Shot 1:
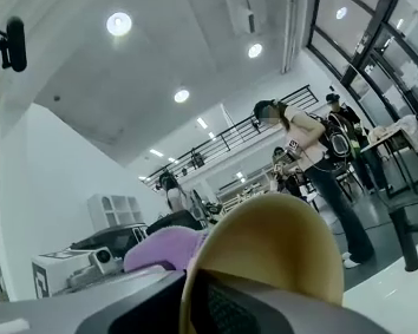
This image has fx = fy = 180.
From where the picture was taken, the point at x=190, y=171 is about 6.70 m away.
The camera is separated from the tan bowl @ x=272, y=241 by 0.13 m.
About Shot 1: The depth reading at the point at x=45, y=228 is 1.55 m.
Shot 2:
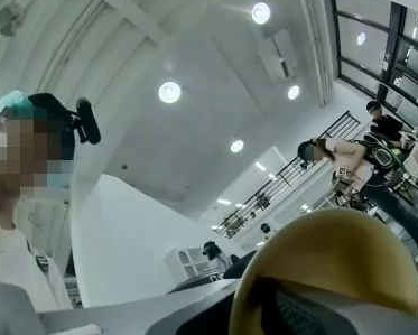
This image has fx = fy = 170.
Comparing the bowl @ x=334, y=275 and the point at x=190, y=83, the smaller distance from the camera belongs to the bowl @ x=334, y=275.
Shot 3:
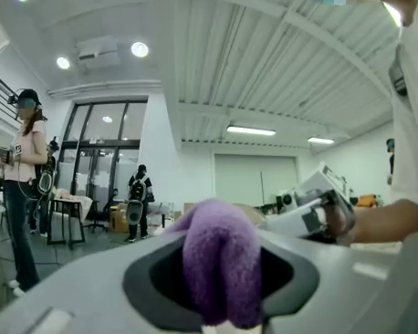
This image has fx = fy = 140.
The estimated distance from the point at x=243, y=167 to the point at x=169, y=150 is 2.60 m.
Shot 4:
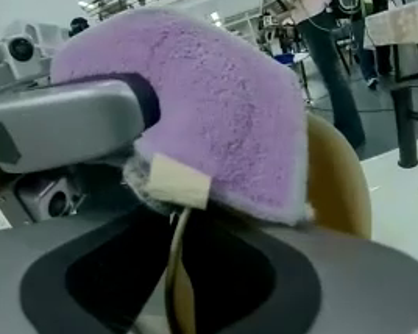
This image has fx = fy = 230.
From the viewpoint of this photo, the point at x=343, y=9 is 1.01 m away.
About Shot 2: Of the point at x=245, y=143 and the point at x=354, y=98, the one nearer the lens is the point at x=354, y=98.
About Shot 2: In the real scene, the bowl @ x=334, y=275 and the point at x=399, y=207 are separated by 1.41 m, point to point.
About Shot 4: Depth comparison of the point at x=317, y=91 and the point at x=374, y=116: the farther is the point at x=317, y=91.
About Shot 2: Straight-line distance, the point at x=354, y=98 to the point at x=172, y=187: 7.50 m.
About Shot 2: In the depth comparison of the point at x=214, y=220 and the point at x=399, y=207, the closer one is the point at x=399, y=207.
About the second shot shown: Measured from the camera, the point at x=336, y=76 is 4.75 m away.
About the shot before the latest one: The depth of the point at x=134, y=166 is 4.16 m.
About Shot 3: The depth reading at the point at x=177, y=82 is 1.87 m.
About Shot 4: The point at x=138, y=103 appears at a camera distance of 0.07 m.
